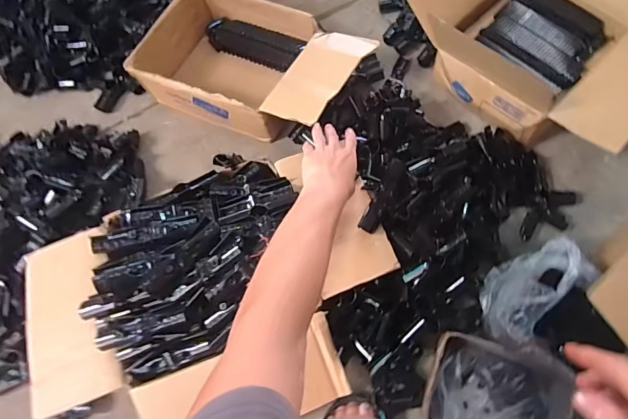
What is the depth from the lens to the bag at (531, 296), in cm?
70.2
